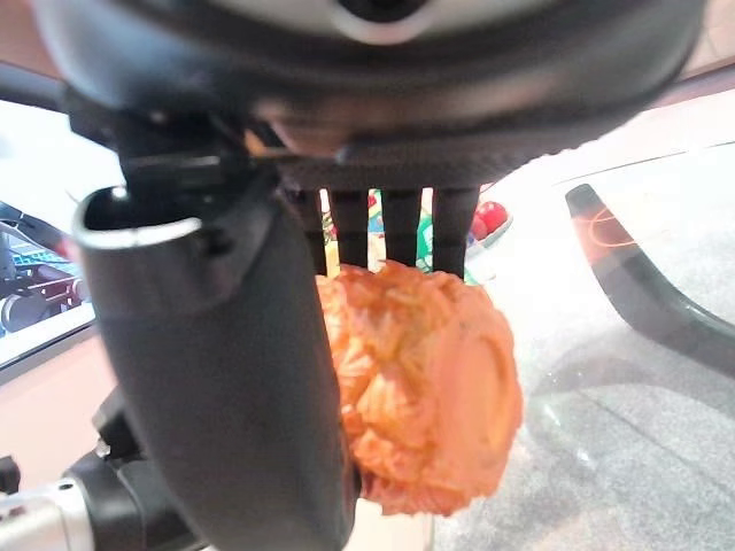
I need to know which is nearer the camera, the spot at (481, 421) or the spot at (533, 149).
The spot at (533, 149).
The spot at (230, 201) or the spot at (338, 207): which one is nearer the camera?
The spot at (230, 201).
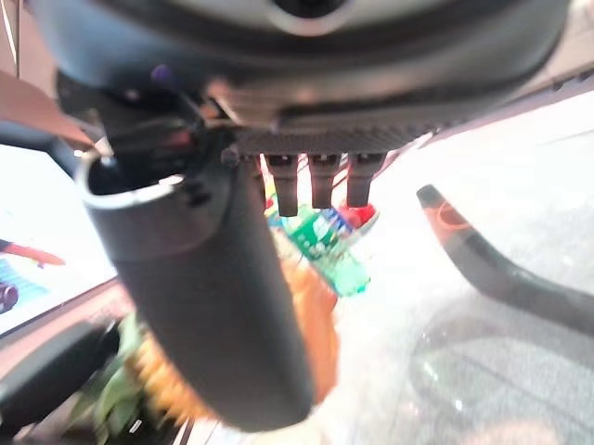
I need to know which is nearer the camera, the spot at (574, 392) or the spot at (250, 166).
The spot at (250, 166).
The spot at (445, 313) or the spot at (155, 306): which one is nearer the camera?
The spot at (155, 306).
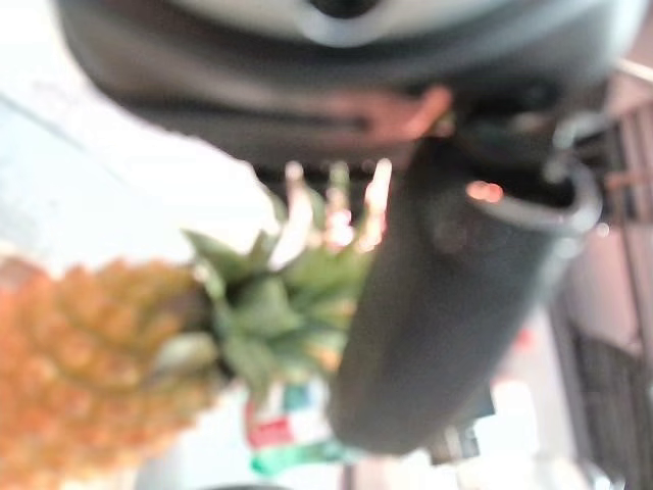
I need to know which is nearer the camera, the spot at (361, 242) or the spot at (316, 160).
The spot at (316, 160).
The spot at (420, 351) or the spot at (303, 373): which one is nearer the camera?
The spot at (420, 351).
